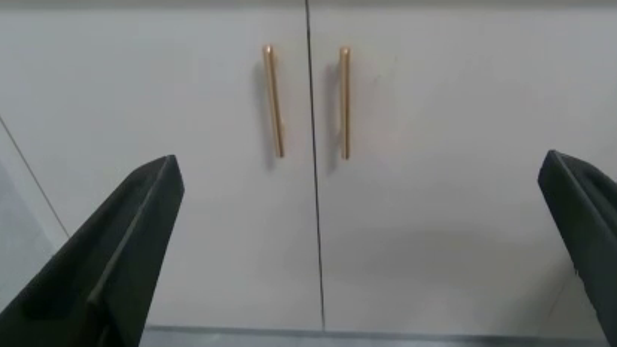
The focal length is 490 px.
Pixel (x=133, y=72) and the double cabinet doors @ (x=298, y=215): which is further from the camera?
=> the double cabinet doors @ (x=298, y=215)
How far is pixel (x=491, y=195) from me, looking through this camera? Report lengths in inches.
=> around 26.8 in
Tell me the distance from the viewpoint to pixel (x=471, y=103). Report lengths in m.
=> around 0.578 m
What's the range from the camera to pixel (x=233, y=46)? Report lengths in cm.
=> around 55.0 cm
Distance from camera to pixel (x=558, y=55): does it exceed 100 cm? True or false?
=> false
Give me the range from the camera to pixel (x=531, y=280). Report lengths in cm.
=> around 80.8 cm
